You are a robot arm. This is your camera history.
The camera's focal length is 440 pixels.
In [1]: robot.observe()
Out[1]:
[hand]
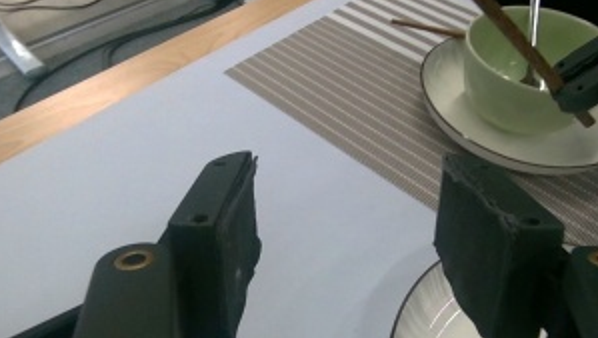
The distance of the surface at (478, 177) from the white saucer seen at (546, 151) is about 0.303 m.
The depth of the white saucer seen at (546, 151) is 0.348 m.
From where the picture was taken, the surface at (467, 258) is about 0.090 m away.
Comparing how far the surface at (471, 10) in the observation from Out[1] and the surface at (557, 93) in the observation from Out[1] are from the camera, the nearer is the surface at (557, 93) in the observation from Out[1].
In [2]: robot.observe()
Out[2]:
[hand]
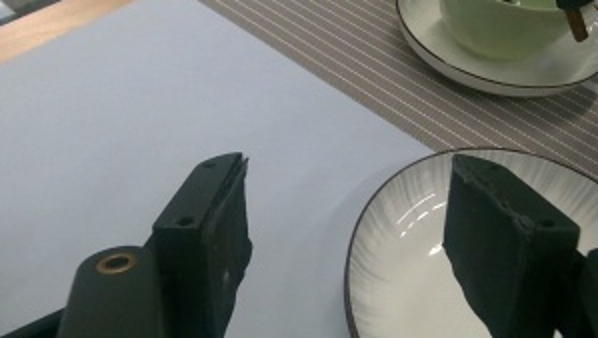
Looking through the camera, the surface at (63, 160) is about 0.300 m away.
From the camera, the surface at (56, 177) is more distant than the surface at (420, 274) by 0.054 m.
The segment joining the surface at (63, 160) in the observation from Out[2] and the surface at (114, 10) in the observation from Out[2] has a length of 0.173 m.
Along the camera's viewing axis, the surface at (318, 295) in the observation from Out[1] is 0.274 m out.
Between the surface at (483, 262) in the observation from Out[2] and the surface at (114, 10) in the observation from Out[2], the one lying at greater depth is the surface at (114, 10) in the observation from Out[2].
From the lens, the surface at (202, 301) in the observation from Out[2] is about 0.079 m away.
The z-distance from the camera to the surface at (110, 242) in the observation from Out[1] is 0.302 m.
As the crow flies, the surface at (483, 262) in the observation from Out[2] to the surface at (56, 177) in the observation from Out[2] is 0.284 m.
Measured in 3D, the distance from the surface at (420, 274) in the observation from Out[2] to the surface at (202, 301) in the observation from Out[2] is 0.183 m.
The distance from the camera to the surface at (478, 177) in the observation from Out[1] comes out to 0.094 m.
